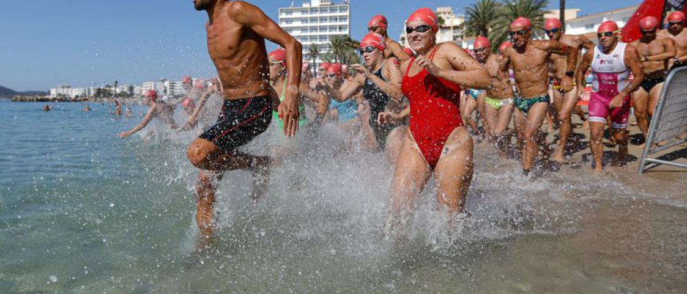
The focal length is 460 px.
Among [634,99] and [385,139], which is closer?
[385,139]

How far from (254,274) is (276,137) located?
3284 millimetres

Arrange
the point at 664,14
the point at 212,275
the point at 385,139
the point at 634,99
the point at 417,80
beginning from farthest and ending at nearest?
1. the point at 664,14
2. the point at 634,99
3. the point at 385,139
4. the point at 417,80
5. the point at 212,275

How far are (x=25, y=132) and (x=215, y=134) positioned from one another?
57.6 ft

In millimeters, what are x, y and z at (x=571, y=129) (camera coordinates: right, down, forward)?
(3700, -280, 7637)

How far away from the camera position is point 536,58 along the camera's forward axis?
20.9ft

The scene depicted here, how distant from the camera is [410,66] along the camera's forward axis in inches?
140

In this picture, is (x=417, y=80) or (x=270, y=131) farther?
(x=270, y=131)

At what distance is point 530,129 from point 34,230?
18.2 feet

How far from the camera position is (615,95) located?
606 centimetres

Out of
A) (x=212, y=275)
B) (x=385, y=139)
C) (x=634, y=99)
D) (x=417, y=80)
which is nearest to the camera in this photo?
(x=212, y=275)

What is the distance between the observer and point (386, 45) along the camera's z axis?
250 inches

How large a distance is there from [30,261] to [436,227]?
288 centimetres

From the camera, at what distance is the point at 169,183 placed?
246 inches

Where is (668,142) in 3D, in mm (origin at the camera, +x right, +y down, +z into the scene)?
(4903, -75, 7113)

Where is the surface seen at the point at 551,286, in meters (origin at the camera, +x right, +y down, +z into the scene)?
(1.14, 0.76, 2.58)

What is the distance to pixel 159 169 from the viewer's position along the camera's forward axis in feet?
25.4

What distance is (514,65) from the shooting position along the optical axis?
658 cm

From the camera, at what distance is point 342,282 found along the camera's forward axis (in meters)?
2.67

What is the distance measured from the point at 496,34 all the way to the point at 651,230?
51611mm

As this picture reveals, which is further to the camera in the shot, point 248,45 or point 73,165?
point 73,165

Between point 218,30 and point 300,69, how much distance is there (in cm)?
70

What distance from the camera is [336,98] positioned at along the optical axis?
5986 mm
